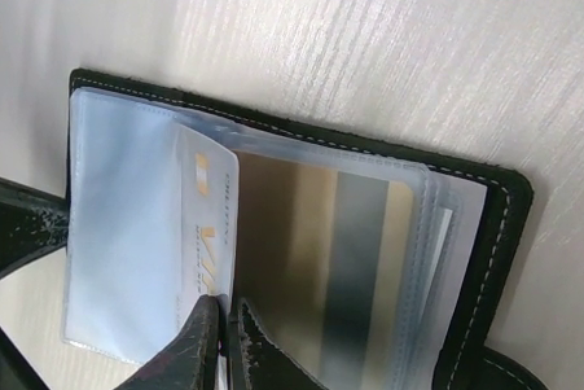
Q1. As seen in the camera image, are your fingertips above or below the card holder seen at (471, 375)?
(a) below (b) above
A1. (b)

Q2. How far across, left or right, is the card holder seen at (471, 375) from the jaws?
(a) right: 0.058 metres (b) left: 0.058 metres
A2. (a)

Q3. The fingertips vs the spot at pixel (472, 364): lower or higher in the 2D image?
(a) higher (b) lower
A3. (a)

